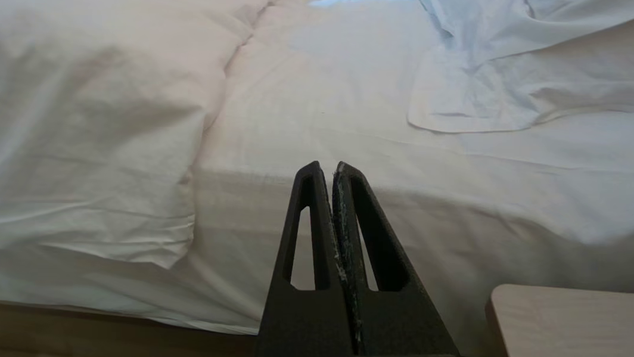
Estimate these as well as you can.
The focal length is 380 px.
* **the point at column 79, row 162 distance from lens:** 394 millimeters
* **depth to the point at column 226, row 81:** 474 millimeters
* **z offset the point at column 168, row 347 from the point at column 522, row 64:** 283 millimeters
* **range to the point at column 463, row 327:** 425 millimeters
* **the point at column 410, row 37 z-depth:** 616 millimeters
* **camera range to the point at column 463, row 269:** 377 millimeters
